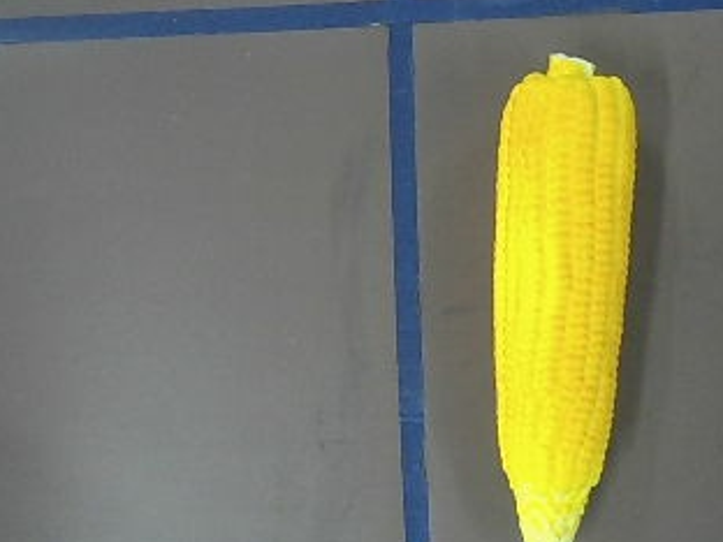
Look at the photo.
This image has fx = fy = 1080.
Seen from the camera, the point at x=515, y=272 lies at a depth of 37.8 cm.
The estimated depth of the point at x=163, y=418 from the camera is 43.2 cm.
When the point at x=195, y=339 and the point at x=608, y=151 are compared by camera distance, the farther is the point at x=195, y=339.
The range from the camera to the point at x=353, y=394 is 42.4 cm.
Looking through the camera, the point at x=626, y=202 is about 38.1 cm away.
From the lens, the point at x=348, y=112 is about 42.6 cm away.
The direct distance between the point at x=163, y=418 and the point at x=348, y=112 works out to 14.1 cm.
